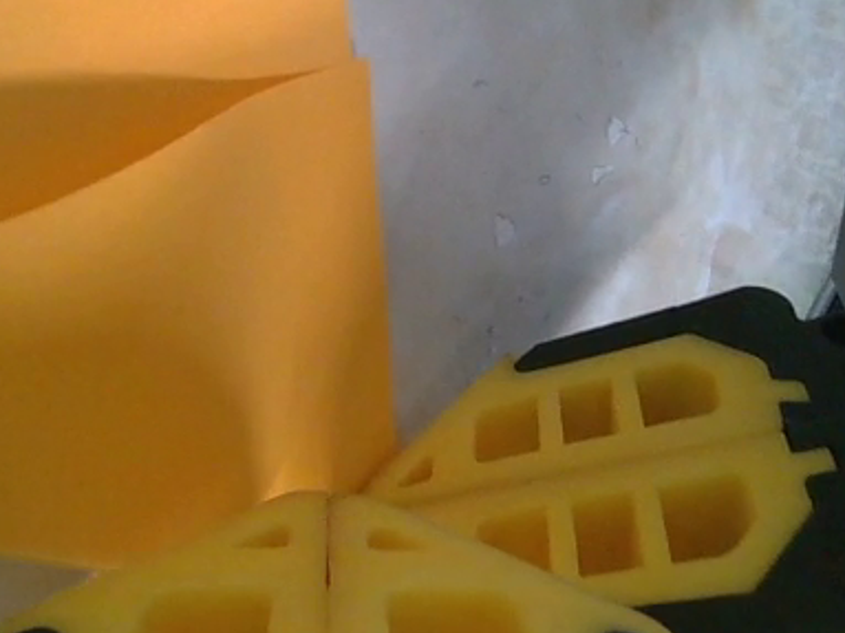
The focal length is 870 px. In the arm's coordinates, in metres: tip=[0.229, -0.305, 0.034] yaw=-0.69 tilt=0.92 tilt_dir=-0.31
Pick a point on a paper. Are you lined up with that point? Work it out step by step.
Paper: pixel (5, 217)
Spot straight below the gripper: (226, 496)
Gap right in the picture ≈ -0.026 m
Gap up in the picture ≈ 0.036 m
Picture right, in the arm's axes = (cos(yaw), sin(yaw)) = (cos(-0.69), sin(-0.69)) = (0.771, -0.637)
Picture up, in the arm's axes = (-sin(yaw), cos(yaw)) = (0.637, 0.771)
Move = gap right · picture right + gap up · picture up = -0.026 · (0.771, -0.637) + 0.036 · (0.637, 0.771) = (0.003, 0.044) m
New position = tip + move = (0.229, -0.305) + (0.003, 0.044) = (0.232, -0.261) m
Distance to move = √(0.003² + 0.044²) = 0.044 m
Lined up (within 0.02 m)? 0.044 ≥ 0.02, so no
